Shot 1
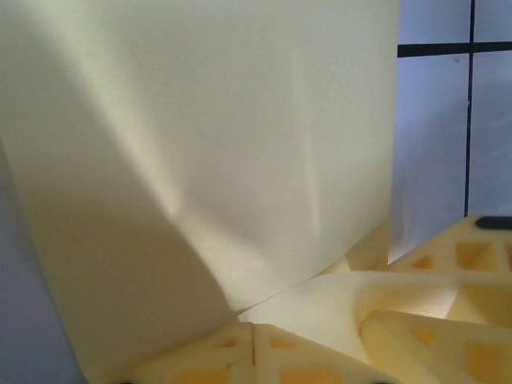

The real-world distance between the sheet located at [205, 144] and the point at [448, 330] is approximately 3.0 in.
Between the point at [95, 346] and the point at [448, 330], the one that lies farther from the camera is the point at [448, 330].
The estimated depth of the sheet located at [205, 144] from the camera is 3.2 in.
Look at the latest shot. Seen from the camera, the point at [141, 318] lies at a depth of 2.9 in.
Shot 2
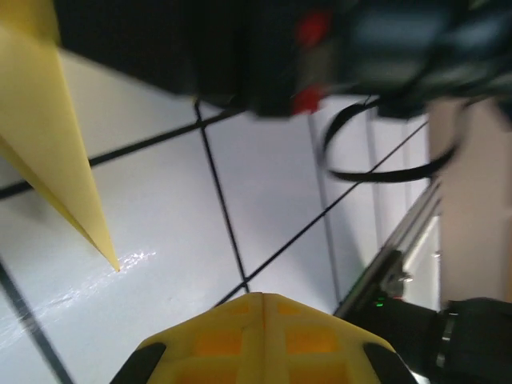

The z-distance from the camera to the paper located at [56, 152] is 4.6 in.
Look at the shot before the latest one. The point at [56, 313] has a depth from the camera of 2.5 in.
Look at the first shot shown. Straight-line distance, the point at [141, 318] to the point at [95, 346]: 0.4 in.
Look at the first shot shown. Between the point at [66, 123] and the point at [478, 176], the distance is 7.2 in.
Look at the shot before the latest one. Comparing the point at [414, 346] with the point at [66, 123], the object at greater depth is the point at [414, 346].
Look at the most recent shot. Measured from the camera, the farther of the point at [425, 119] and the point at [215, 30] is the point at [425, 119].
